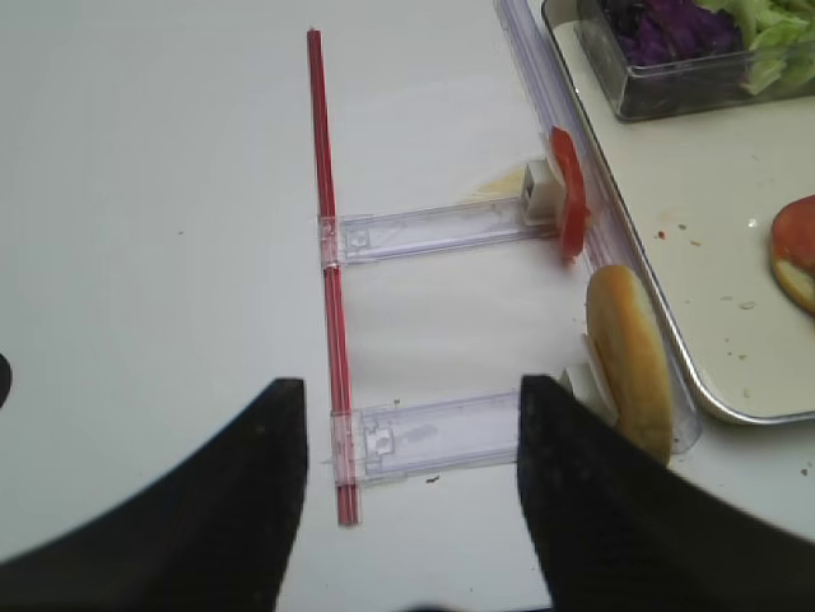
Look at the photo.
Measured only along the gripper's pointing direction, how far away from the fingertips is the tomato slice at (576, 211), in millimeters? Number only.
235
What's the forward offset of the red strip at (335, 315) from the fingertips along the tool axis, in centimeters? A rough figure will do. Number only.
24
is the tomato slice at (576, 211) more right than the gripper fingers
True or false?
true
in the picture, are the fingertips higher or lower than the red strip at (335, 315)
lower
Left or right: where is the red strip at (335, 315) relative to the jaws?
left
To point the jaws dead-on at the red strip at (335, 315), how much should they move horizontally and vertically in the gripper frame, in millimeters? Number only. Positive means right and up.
[-43, -90]
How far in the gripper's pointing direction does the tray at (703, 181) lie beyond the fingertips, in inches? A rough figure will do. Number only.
12
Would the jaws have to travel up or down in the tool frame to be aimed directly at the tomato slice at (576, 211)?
down
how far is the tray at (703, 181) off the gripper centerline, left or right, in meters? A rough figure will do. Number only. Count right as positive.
+0.20
